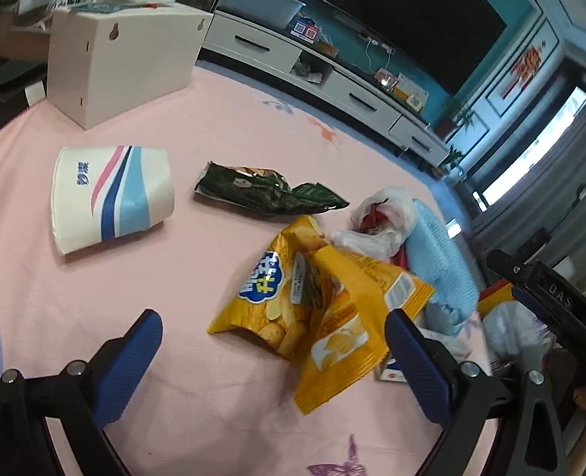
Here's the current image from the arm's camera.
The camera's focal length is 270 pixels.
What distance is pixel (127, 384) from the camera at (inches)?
It's roughly 2.7 in from the lens.
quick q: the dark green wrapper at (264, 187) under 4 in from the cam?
No.
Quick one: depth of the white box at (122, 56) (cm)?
About 17.9 cm.
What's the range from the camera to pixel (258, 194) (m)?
It's roughly 0.226 m from the lens.
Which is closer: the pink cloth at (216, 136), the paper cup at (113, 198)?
Closer: the paper cup
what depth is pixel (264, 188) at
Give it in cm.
22.2 cm.
